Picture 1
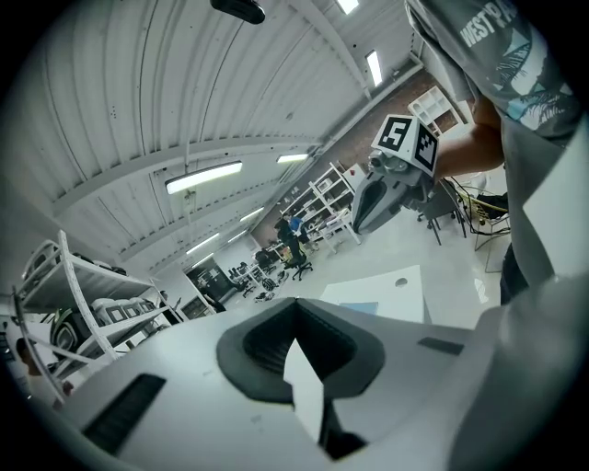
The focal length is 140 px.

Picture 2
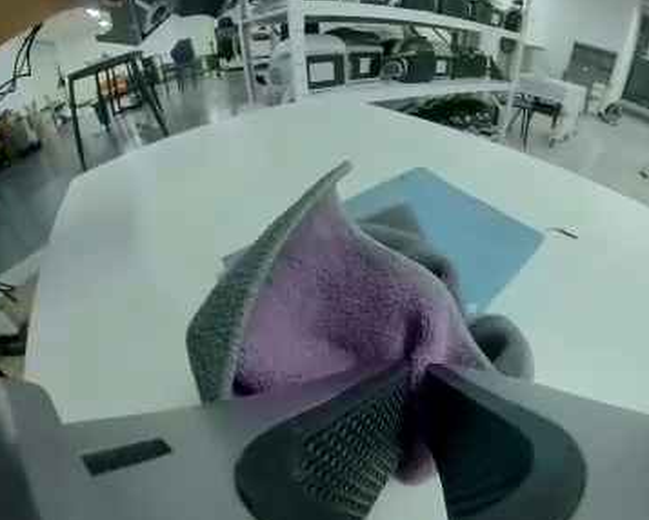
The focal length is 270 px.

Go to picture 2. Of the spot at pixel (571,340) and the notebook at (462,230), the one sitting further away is the notebook at (462,230).
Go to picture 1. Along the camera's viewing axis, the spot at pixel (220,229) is 4.46 m out.
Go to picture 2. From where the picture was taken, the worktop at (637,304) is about 0.12 m away.
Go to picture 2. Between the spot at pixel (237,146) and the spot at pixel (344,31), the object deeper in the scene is the spot at pixel (344,31).
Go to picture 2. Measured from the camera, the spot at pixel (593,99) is 2.83 m away.
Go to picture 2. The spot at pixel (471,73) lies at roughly 1.69 m from the camera.
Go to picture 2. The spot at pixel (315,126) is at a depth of 0.46 m.
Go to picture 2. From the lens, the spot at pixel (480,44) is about 1.76 m away.
